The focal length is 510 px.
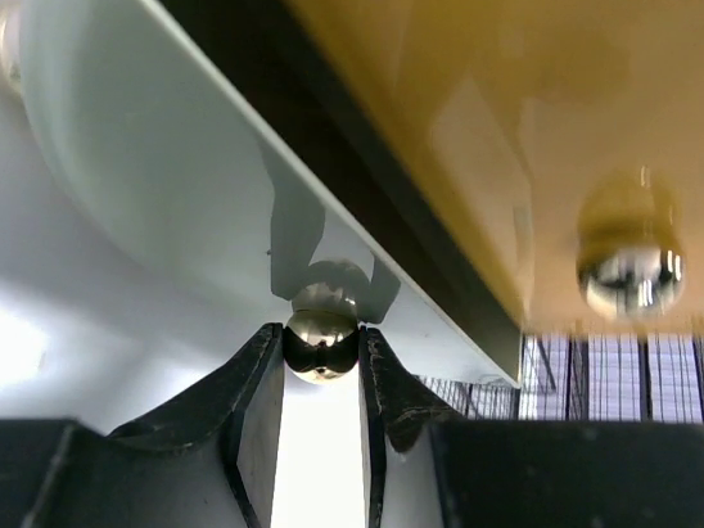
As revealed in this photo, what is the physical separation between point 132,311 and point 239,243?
2.40 inches

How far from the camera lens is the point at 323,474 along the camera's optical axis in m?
0.25

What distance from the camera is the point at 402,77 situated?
0.09m

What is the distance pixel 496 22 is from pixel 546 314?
125 millimetres

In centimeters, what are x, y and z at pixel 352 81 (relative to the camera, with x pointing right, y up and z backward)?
(0.0, 3.2, -8.9)

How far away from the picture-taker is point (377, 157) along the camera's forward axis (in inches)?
4.24

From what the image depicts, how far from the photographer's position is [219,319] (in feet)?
0.63

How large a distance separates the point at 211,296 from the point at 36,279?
4.7 cm

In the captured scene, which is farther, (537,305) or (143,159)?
(537,305)

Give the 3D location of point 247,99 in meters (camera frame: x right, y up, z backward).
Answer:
(-0.017, 0.027, -0.082)

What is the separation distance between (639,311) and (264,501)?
9.6 centimetres

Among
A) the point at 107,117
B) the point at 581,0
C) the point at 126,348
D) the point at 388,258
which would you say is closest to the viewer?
the point at 581,0

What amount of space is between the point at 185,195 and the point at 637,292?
10.3 cm

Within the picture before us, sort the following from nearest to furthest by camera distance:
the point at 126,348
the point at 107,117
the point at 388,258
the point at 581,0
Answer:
the point at 581,0
the point at 107,117
the point at 388,258
the point at 126,348

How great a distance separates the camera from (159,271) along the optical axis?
0.463ft

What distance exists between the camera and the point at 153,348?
16.4 centimetres

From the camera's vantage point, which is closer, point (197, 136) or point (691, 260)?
point (197, 136)

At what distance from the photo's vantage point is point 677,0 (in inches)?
2.63

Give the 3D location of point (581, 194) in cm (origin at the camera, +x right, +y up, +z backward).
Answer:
(4.8, 1.5, -10.7)

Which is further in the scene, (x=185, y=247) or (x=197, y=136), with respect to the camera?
(x=185, y=247)

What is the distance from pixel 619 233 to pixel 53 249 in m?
0.14

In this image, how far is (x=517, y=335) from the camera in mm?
196

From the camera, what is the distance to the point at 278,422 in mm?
126
